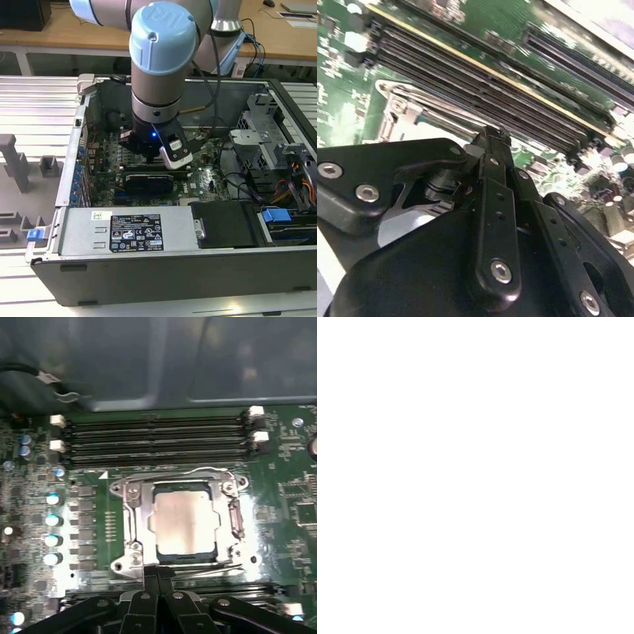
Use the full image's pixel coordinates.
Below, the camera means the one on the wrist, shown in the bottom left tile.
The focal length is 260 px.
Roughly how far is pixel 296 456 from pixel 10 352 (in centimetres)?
21.0

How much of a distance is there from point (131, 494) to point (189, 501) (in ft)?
0.136

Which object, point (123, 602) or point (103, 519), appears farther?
point (103, 519)

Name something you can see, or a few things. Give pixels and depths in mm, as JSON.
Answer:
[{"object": "thin metal rod", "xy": [220, 571], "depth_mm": 181}, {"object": "cpu cover", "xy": [137, 527], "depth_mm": 182}, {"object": "green board", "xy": [301, 488], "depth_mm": 203}]

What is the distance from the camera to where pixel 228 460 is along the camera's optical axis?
202mm

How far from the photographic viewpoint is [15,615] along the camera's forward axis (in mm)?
159

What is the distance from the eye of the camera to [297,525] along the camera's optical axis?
196mm

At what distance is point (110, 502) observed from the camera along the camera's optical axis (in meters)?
0.190

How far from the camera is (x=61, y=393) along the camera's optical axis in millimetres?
186

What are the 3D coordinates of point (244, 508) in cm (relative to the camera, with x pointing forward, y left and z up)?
(19.6, -6.3, -2.4)

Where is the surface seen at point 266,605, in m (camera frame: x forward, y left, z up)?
(0.175, -0.071, -0.086)

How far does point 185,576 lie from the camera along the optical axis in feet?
0.588

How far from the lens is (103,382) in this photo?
0.180m

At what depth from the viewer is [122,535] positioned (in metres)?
0.185

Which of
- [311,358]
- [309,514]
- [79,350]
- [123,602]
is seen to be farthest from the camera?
[309,514]

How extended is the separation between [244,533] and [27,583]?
15.5 cm

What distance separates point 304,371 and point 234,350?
2.38 inches

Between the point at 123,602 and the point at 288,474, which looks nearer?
the point at 123,602
